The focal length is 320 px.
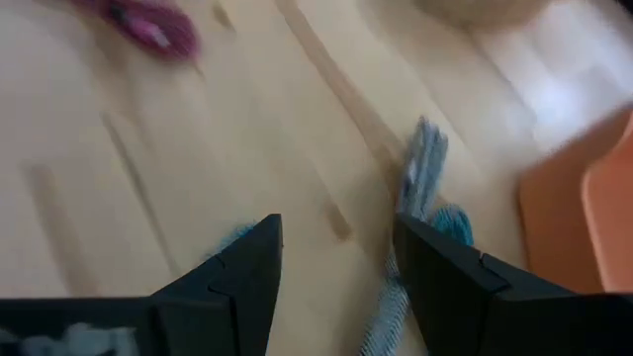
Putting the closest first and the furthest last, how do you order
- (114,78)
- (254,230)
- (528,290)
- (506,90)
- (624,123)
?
(528,290), (254,230), (624,123), (114,78), (506,90)

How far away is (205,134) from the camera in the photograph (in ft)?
0.575

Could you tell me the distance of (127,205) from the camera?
16.0 cm

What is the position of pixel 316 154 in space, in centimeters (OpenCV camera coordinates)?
(0.1, -1.2, 18.0)

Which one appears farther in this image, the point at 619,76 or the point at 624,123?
the point at 619,76

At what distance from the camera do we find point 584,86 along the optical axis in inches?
8.54

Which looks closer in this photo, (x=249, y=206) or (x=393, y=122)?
(x=249, y=206)

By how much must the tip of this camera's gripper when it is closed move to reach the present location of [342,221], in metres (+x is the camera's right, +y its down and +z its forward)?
(0.004, 0.005, 0.062)

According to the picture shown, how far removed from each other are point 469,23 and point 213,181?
0.196 metres

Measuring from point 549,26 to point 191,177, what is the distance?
26.4cm

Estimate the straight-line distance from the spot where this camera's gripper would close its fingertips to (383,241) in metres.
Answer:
0.069

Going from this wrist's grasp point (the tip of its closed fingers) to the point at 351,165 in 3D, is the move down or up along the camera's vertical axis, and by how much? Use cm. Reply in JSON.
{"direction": "up", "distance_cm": 2.4}

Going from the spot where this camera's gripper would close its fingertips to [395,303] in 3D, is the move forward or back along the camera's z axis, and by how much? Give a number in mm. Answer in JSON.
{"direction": "forward", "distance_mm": 43}

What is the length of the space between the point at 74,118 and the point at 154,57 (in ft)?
0.176

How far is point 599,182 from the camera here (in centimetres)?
19.2

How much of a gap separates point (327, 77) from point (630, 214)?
0.196m

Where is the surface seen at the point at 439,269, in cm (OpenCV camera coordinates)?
(3.2, 2.4, 8.2)

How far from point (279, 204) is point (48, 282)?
0.112m

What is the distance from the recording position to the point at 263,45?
0.196 m

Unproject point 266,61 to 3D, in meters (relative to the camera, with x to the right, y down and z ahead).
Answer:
(-0.029, -0.068, 0.193)

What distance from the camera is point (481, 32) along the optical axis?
0.719 ft

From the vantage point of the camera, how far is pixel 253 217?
166 millimetres

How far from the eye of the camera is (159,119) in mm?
175

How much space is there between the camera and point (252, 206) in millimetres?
168

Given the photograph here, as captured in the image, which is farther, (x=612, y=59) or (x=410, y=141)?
(x=612, y=59)

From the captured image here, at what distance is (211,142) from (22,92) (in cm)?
10.3

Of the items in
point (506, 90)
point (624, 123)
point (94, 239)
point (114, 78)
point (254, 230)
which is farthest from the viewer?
point (506, 90)
